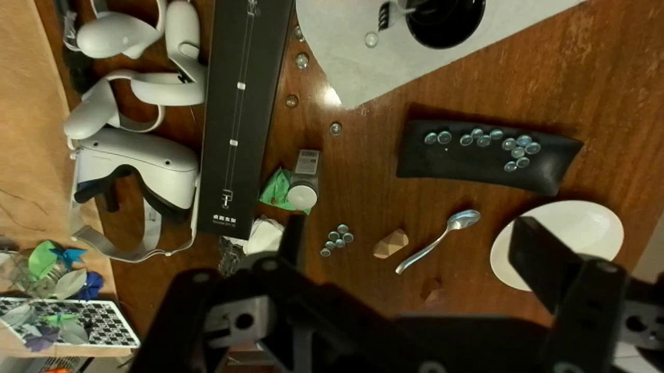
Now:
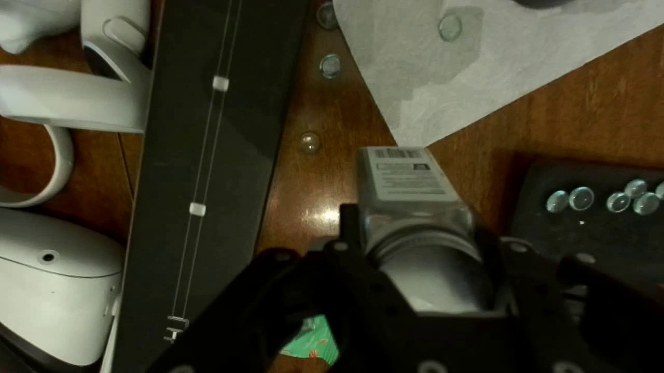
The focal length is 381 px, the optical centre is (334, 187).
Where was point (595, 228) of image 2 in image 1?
[453, 152]
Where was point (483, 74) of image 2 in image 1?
[390, 66]
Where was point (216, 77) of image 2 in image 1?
[238, 83]
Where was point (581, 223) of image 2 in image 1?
[446, 149]
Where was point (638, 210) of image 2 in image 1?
[479, 144]
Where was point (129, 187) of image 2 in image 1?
[195, 121]
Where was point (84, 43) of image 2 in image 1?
[169, 56]
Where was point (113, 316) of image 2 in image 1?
[195, 187]
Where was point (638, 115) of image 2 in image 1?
[484, 91]
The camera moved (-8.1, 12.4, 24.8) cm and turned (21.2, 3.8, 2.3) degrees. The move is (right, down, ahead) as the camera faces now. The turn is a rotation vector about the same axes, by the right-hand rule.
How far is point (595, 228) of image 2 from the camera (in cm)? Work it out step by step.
Match in image 1: (453, 152)
Lens distortion: small
With the camera's turn undone = (453, 152) rotated by (-21.2, -3.8, -2.3) degrees = (430, 291)
Shift in x = 430 - 595 = -165 px
Pixels from centre = 430 - 334 = 96 px
Depth = (focal length * move right - pixels from centre * move ahead) / shift = (381 * (-8.1) - 96 * 24.8) / (-165) = (-3086.1 - 2380.8) / (-165) = -5466.9 / (-165) = 33.1 cm
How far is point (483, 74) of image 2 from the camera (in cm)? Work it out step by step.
Match in image 1: (390, 66)
Lens distortion: small
With the camera's turn undone = (390, 66) rotated by (-21.2, -3.8, -2.3) degrees = (360, 210)
Shift in y = 210 - 74 = 136 px
Pixels from centre = 210 - 187 = 23 px
Depth = (focal length * move down - pixels from centre * move ahead) / shift = (381 * 12.4 - 23 * 24.8) / 136 = (4724.4 - 570.4) / 136 = 4154 / 136 = 30.5 cm
